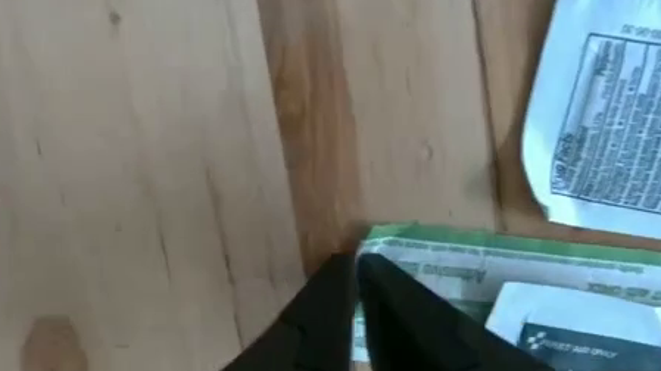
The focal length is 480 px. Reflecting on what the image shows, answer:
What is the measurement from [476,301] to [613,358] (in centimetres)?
2.9

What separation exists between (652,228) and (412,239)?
1.88 inches

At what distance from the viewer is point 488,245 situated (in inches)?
4.10

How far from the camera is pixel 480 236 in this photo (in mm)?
105

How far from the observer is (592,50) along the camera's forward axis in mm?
93

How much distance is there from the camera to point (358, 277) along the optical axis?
0.320ft

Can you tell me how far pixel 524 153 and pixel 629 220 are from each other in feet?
0.080

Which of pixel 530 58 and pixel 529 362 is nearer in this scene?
pixel 529 362

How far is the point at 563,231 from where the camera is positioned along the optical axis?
0.105 m

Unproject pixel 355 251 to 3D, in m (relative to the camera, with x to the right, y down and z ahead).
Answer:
(0.006, 0.015, 0.111)

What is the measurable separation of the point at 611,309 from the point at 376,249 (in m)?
0.050

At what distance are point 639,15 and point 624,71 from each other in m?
0.010

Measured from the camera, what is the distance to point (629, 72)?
0.092 meters

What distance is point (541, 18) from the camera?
0.096 metres

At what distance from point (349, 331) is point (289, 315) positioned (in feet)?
0.035

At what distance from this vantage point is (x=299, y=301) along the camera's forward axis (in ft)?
0.257

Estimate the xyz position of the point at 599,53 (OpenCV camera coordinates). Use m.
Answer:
(0.052, -0.025, 0.092)

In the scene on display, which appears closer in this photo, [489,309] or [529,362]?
[529,362]

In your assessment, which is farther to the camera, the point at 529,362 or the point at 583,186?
the point at 583,186

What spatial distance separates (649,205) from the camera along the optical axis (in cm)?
9.7

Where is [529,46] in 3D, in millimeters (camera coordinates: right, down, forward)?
(40, -28, 97)
